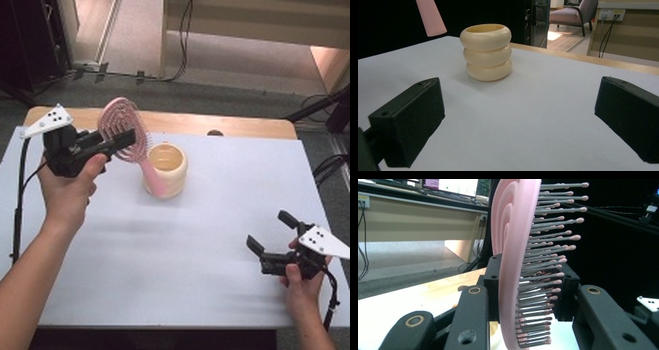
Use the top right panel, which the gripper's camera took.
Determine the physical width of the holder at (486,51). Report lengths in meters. 0.096 m
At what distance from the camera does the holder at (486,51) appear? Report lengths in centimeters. 28.9 cm
